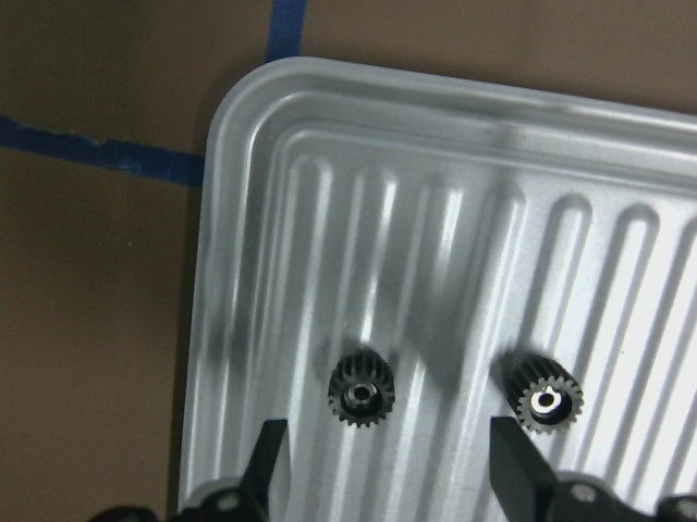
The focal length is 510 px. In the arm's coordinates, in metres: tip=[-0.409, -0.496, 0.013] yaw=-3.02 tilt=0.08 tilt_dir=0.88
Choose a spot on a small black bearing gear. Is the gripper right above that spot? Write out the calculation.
Small black bearing gear: pixel (362, 383)
Spot straight below the gripper: (387, 423)
Error right in the image: about -0.008 m
Error up in the image: about 0.019 m
Image right, in the arm's axes = (cos(yaw), sin(yaw)) = (cos(-3.02), sin(-3.02)) = (-0.993, -0.121)
Image up, in the arm's axes = (-sin(yaw), cos(yaw)) = (0.121, -0.993)
Move = error right * image right + error up * image up = -0.008 * (-0.993, -0.121) + 0.019 * (0.121, -0.993) = (0.010, -0.018) m
Goal = tip + move = (-0.409, -0.496) + (0.010, -0.018) = (-0.399, -0.514) m
Length of the move = sqrt(0.010^2 + (-0.018)^2) = 0.021 m
Lined up (within 0.02 m)? 0.021 >= 0.02, so no
